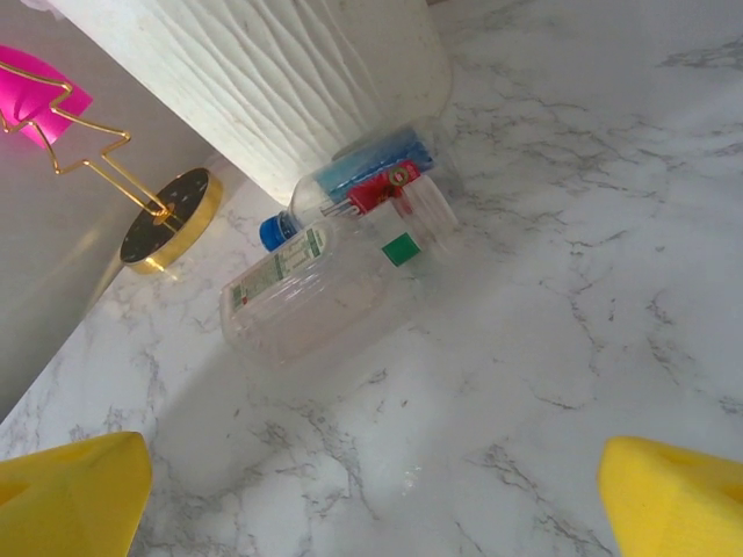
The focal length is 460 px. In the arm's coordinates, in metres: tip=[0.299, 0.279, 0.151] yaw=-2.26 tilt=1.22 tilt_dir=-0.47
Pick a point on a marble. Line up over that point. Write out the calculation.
Marble: at (557, 348)
Going straight down, the gripper lands: below the image
Gap right in the image ≈ 0.027 m
Gap up in the image ≈ 0.092 m
Image right, in the arm's axes = (cos(yaw), sin(yaw)) = (cos(-2.26), sin(-2.26)) = (-0.636, -0.772)
Image up, in the arm's axes = (-sin(yaw), cos(yaw)) = (0.772, -0.636)
Move = gap right * image right + gap up * image up = 0.027 * (-0.636, -0.772) + 0.092 * (0.772, -0.636) = (0.054, -0.079) m
Target = tip + move = (0.299, 0.279) + (0.054, -0.079) = (0.353, 0.200) m
Distance to move = sqrt(0.054^2 + (-0.079)^2) = 0.096 m
Lined up to begin with (within 0.02 m)? 0.096 >= 0.02, so no
